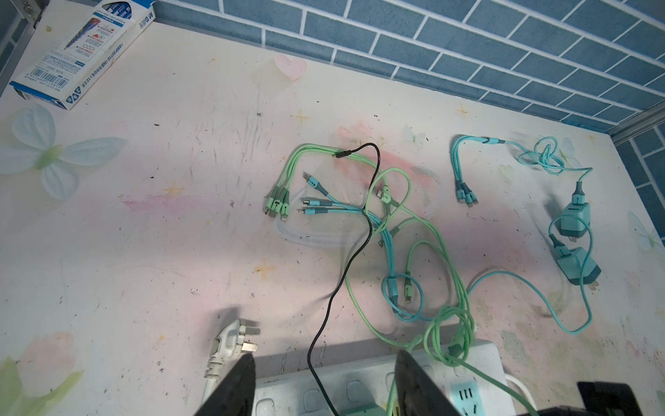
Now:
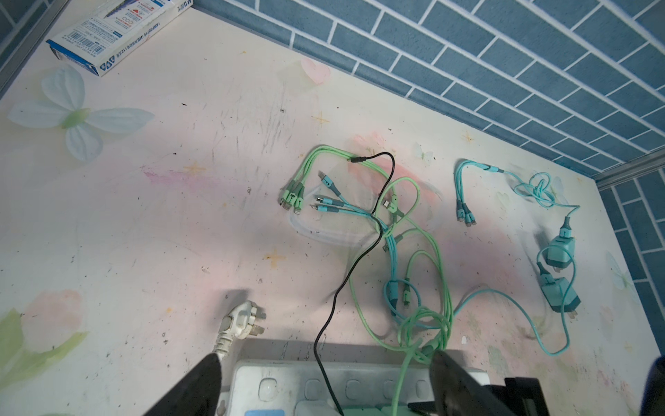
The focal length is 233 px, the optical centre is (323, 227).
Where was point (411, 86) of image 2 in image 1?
[396, 65]
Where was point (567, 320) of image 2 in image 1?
[587, 293]
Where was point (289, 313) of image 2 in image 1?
[285, 324]
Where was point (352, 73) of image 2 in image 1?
[331, 61]
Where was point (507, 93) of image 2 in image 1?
[500, 56]
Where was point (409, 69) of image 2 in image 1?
[390, 47]
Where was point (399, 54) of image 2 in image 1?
[377, 33]
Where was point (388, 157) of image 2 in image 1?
[372, 148]
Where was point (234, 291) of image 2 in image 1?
[226, 310]
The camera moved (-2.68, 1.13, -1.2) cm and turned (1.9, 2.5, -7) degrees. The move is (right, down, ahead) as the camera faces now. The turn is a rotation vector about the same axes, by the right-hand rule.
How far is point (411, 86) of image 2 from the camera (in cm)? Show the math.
Match in image 1: (396, 65)
Lens distortion: small, but non-square pixels can throw off triangulation
Estimated depth ~ 46.9 cm
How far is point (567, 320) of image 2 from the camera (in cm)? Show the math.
Match in image 1: (587, 293)
Lens distortion: small, but non-square pixels can throw off triangulation
Estimated depth ~ 42.0 cm
